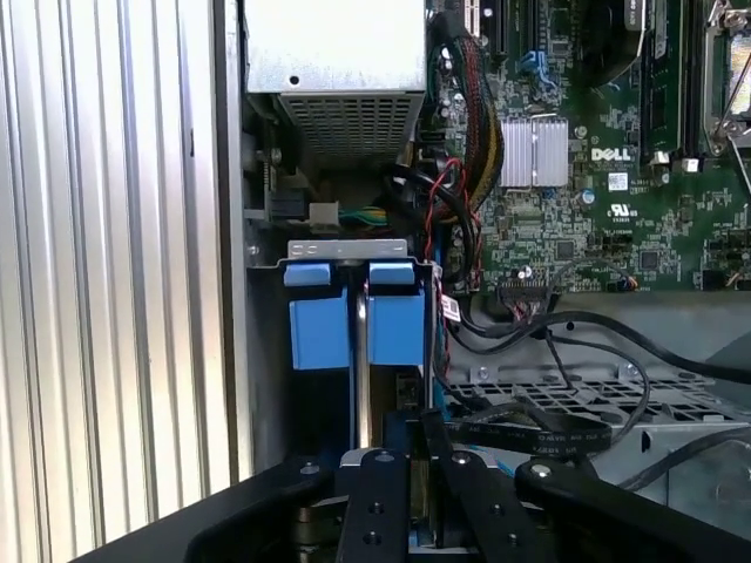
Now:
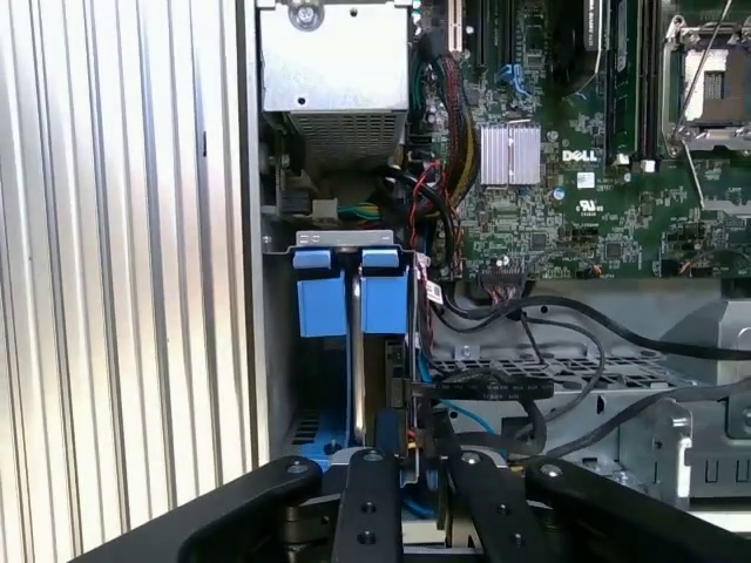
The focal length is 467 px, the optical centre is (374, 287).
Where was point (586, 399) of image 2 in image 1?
[629, 435]
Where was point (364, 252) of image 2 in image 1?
[371, 266]
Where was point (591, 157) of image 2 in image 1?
[625, 156]
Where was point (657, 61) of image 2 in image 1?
[699, 48]
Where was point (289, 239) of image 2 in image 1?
[279, 251]
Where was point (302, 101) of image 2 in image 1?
[294, 80]
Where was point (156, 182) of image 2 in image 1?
[138, 185]
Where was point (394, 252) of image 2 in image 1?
[409, 266]
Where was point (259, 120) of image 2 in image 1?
[243, 104]
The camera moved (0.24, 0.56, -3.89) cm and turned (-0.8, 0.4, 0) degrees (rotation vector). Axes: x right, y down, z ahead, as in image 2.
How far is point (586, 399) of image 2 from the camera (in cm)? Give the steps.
Same point in image 1: (629, 435)
Lens distortion: small
With the camera's turn undone = (629, 435) rotated by (0.8, -0.4, 0) degrees = (624, 427)
Parallax in x = 624 - 586 = 38 px
Pixels from centre = 624 - 374 = 250 px
Depth = (focal length × move right - pixels from centre × move ahead) / parallax = (467 × 0.24 - 250 × (-3.89)) / 38 = (112.08 - (-972.5)) / 38 = 1084.58 / 38 = 28.5 cm
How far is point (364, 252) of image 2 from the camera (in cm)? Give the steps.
Same point in image 1: (371, 266)
Lens distortion: small
With the camera's turn undone = (371, 266) rotated by (0.8, -0.4, 0) degrees = (368, 259)
Parallax in y = 259 - 252 = 7 px, too small to triangulate
Depth by eye ≈ 21.1 cm
